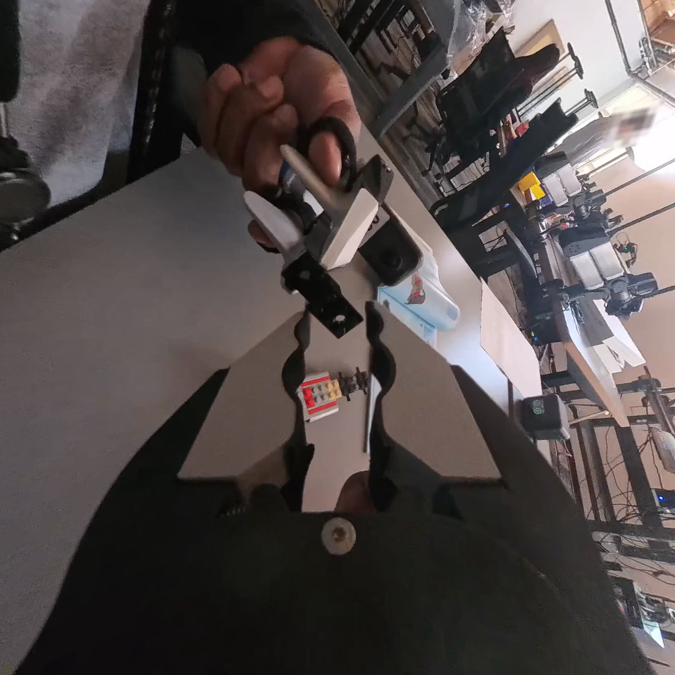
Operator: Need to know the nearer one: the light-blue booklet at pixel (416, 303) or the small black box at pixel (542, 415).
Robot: The light-blue booklet
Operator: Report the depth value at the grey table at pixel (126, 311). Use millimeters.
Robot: 179 mm
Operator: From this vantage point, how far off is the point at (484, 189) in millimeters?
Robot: 1320 mm
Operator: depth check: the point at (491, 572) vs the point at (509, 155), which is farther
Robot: The point at (509, 155)
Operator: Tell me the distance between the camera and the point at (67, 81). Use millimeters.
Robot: 124 mm
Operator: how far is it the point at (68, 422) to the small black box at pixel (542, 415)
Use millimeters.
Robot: 646 mm
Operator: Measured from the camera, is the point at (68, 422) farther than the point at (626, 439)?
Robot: No
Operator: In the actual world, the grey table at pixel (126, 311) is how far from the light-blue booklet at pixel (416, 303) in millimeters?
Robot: 302 mm
